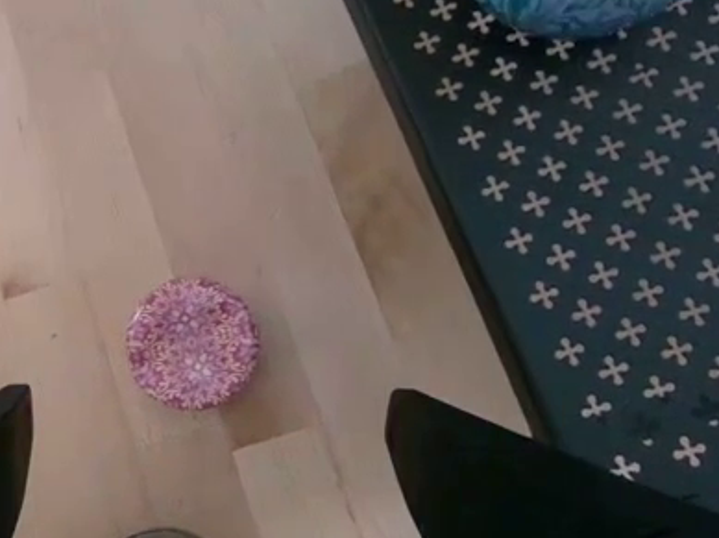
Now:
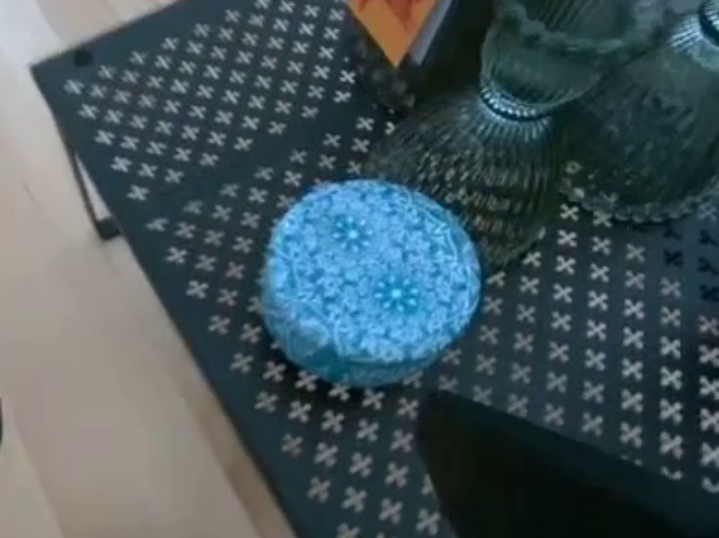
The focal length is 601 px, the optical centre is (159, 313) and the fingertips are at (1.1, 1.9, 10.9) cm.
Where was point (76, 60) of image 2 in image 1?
out of view
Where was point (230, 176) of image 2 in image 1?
out of view
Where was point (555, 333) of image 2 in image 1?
out of view
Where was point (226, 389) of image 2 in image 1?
[399, 78]
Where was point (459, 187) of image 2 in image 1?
out of view
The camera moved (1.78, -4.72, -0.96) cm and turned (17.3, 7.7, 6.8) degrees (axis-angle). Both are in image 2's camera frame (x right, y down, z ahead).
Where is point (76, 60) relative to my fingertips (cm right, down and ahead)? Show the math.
Match in image 1: out of view, so can't triangulate
Estimated depth ~ 27.0 cm
Right of the camera = (x - centre x) * depth / focal length = (76 - 159) * 27.0 / 601 = -3.7 cm
Down from the camera = (y - centre y) * depth / focal length = (60 - 313) * 27.0 / 601 = -11.4 cm
Offset = (right, down, depth) - fingertips = (-3.7, -11.4, 27.0) - (1.1, 1.9, 10.9) = (-4.8, -13.3, 16.1) cm
Would the fingertips close on that exact spot? no
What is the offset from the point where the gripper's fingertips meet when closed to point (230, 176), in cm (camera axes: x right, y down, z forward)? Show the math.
Match in image 1: out of view, so can't triangulate
Estimated depth ~ 24.1 cm
Right of the camera = (x - centre x) * depth / focal length = (230 - 159) * 24.1 / 601 = 2.8 cm
Down from the camera = (y - centre y) * depth / focal length = (176 - 313) * 24.1 / 601 = -5.5 cm
Offset = (right, down, depth) - fingertips = (2.8, -5.5, 24.1) - (1.1, 1.9, 10.9) = (1.7, -7.4, 13.2) cm
Would the fingertips close on that exact spot? no
